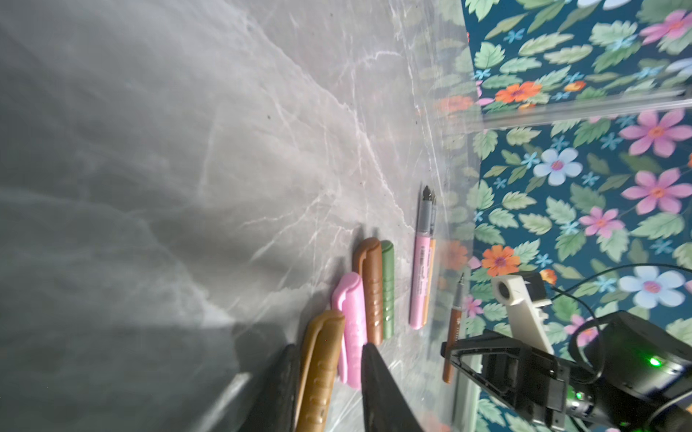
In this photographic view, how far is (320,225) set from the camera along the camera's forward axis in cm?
10.8

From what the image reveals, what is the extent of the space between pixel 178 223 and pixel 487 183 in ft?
2.673

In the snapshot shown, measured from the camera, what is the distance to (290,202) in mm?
91

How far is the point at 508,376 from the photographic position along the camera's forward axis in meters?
0.285

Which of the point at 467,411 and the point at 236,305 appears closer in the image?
the point at 236,305

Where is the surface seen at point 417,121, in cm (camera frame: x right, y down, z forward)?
(5.9, -7.5, 21.2)

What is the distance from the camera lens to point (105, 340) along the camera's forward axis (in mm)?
48

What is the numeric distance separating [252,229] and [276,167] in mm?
22

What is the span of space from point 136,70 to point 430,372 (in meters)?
0.389

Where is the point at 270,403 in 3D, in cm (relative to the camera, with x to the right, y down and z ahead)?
(-2.2, 5.1, 6.9)

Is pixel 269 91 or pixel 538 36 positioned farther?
pixel 538 36

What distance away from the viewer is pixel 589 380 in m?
0.283

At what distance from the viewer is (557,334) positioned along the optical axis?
25.26 inches

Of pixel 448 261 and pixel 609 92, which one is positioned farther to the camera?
pixel 609 92

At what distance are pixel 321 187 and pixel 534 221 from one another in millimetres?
762

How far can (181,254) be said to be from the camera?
0.196ft

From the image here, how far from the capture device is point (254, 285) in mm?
80

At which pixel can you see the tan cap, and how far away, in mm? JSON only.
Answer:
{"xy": [321, 376], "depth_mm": 96}
